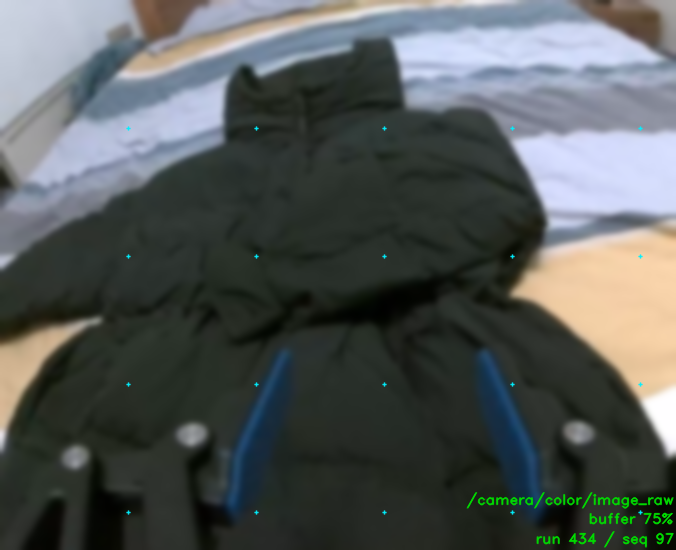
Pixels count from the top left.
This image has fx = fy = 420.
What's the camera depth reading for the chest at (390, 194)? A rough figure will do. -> approx. 34 centimeters
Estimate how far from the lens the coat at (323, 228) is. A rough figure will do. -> approx. 34 centimeters
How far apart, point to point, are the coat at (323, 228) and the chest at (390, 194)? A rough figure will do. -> approx. 6 centimeters
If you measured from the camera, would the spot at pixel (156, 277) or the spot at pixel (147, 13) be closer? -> the spot at pixel (156, 277)
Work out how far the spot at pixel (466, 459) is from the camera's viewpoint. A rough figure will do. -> approx. 24 centimeters
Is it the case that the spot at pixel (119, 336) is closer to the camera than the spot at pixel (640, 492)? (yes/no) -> no
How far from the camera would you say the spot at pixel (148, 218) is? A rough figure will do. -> approx. 53 centimeters
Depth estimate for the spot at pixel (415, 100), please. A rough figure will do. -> approx. 63 centimeters
